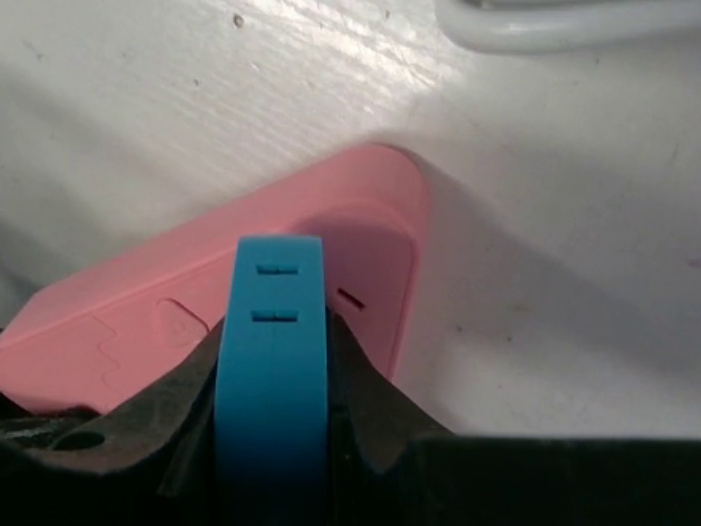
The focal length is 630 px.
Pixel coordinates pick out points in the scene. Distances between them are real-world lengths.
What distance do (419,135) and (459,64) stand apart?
0.02 meters

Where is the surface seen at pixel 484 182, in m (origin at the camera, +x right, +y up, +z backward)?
(0.031, 0.019, -0.149)

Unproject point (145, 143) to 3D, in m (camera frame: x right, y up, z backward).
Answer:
(-0.063, 0.036, -0.185)

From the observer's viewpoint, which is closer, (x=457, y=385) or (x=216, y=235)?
(x=216, y=235)

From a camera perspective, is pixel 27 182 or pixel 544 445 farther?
pixel 27 182

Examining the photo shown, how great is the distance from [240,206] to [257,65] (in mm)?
37

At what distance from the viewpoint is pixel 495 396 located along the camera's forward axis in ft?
0.59

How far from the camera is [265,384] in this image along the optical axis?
0.09 meters

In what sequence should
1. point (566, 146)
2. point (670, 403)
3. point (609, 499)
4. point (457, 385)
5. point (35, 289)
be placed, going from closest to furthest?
point (609, 499)
point (566, 146)
point (670, 403)
point (457, 385)
point (35, 289)

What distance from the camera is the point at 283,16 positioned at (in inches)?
5.83

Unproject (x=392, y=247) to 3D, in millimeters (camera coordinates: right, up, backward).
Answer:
(9, 3, -139)

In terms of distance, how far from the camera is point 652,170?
0.13m

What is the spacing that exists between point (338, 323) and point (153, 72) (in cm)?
9.5

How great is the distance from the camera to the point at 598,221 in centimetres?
14.3

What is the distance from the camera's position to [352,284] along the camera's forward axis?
0.473 ft

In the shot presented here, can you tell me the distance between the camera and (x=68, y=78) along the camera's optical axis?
0.18 m

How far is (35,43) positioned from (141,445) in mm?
161

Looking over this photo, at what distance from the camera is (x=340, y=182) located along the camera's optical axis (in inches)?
5.51

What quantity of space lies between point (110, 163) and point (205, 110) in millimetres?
46

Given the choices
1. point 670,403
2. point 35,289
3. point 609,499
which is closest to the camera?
point 609,499

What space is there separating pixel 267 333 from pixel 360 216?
0.05 m

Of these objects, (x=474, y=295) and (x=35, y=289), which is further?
(x=35, y=289)

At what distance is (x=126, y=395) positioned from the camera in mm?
174
